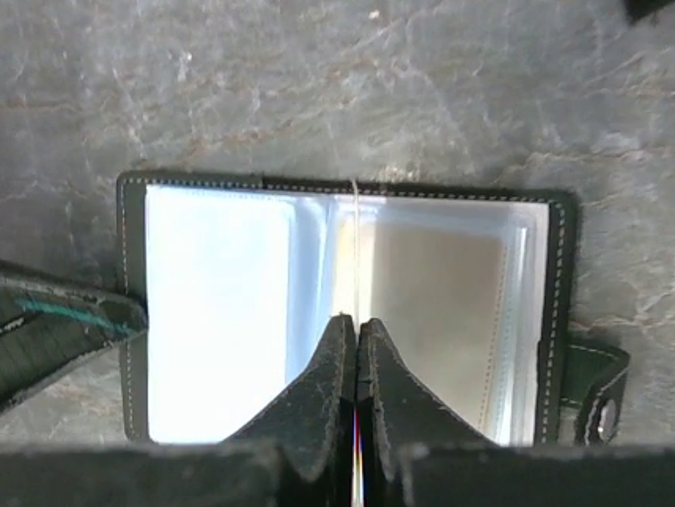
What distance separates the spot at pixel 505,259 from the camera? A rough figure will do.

about 18 centimetres

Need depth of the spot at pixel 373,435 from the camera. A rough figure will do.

about 8 centimetres

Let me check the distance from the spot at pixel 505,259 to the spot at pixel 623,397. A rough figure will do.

about 5 centimetres

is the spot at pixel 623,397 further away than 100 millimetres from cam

yes

